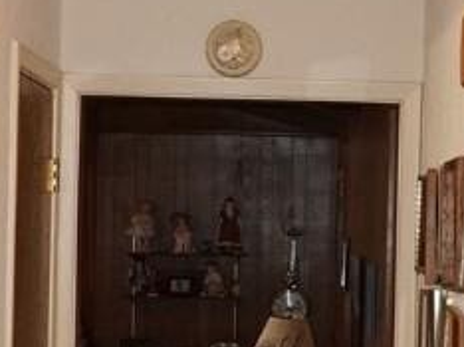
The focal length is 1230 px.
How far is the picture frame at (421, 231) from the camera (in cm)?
348.0
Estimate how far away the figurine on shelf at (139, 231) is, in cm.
866.4
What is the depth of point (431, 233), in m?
3.232
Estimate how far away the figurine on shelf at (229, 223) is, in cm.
866.4
